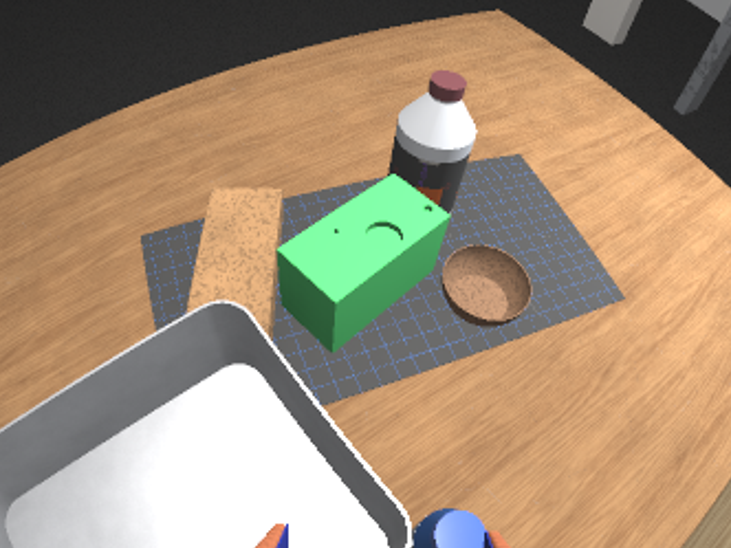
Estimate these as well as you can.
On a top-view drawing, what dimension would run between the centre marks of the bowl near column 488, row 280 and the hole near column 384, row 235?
approx. 9.6 cm
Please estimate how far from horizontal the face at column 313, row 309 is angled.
approx. 90 degrees
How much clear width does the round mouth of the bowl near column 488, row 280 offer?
approx. 7.8 cm
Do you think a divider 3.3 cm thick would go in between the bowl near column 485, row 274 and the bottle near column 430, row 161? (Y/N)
Y
